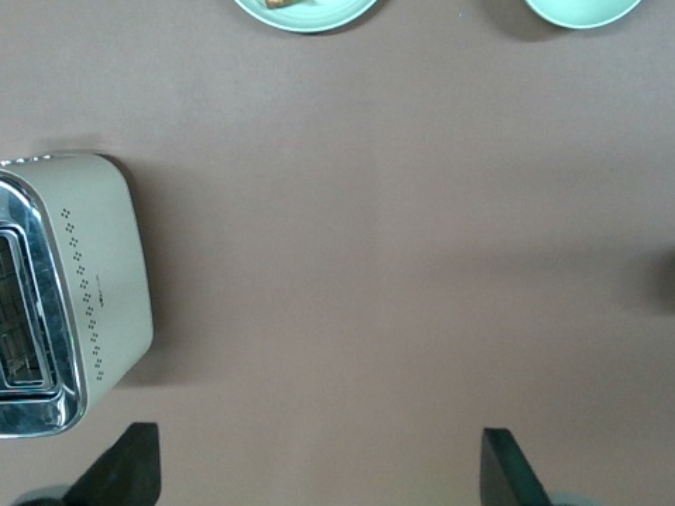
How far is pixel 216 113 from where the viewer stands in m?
0.602

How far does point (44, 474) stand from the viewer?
0.740 metres

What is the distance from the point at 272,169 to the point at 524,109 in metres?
0.281

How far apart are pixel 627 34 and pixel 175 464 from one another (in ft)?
2.412

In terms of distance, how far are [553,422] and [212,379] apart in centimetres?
42.4

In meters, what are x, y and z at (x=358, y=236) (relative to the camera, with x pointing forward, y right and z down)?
(0.623, 0.024, -0.019)

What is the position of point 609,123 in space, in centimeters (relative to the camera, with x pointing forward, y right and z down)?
(57.0, 29.0, -13.8)

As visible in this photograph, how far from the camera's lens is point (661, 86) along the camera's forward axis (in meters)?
0.556

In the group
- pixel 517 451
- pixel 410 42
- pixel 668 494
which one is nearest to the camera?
pixel 517 451

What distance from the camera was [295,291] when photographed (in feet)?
2.119

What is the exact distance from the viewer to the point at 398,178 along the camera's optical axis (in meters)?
0.603

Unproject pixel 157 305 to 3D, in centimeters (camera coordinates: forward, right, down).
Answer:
(66.4, -21.7, 6.3)

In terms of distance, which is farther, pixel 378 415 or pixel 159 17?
pixel 378 415

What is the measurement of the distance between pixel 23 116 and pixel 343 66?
0.364m

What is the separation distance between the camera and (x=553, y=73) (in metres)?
0.563

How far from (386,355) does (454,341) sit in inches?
3.24

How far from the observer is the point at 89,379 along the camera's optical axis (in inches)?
20.33

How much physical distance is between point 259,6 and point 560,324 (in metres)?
0.482

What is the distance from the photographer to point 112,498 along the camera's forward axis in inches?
4.88

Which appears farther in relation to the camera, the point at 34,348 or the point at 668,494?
the point at 668,494

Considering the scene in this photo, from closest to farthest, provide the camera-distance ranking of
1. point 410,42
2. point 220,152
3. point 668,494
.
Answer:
1. point 410,42
2. point 220,152
3. point 668,494

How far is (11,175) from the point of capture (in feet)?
1.522
